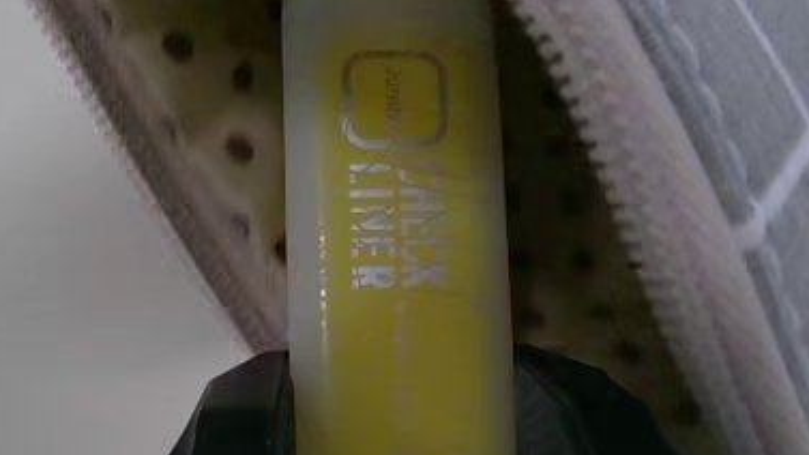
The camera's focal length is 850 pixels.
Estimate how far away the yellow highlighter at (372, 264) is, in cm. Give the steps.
Physical span ≈ 2.3 cm
Edges: (289, 268), (508, 260)
Apparent span = sqrt((508 - 289)^2 + (268 - 260)^2) = 219 px
Distance = focal length * physical span / apparent span = 850 * 2.3 / 219 = 8.9 cm
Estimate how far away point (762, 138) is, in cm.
7.5
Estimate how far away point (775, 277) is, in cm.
6.9
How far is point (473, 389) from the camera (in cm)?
8.9
